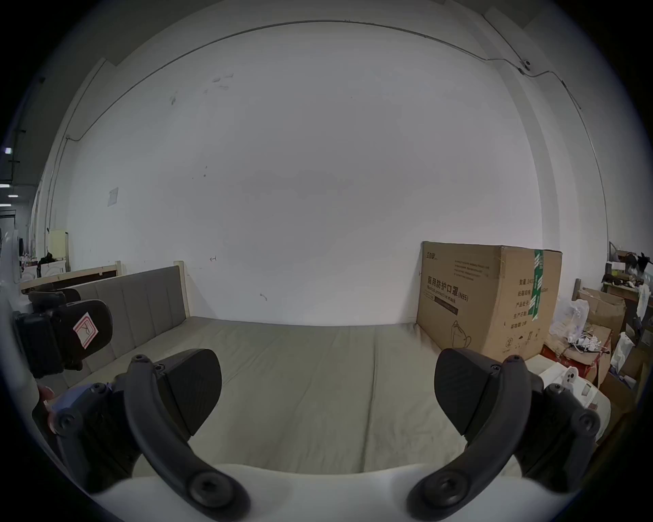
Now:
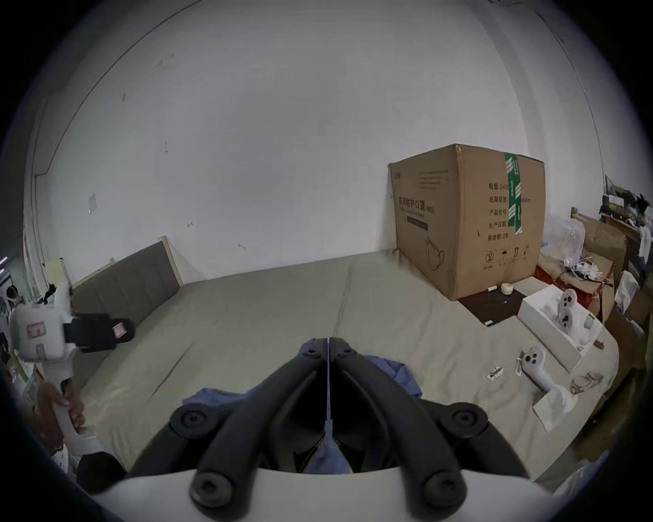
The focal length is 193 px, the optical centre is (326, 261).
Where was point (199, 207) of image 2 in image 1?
[226, 244]
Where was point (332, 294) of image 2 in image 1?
[360, 367]
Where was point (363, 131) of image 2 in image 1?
[405, 206]
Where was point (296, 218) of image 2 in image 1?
[326, 281]
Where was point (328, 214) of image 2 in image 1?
[358, 283]
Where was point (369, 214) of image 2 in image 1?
[397, 288]
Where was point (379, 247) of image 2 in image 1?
[399, 320]
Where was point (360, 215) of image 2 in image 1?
[388, 288]
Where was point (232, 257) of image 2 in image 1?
[251, 304]
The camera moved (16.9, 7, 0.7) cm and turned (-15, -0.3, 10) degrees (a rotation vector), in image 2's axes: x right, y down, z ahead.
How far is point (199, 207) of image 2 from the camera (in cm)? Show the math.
Same point in image 1: (226, 244)
Lens distortion: too large to triangulate
Estimated depth ≈ 100.8 cm
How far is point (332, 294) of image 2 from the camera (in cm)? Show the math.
Same point in image 1: (360, 367)
Lens distortion: too large to triangulate
Estimated depth ≈ 75.0 cm
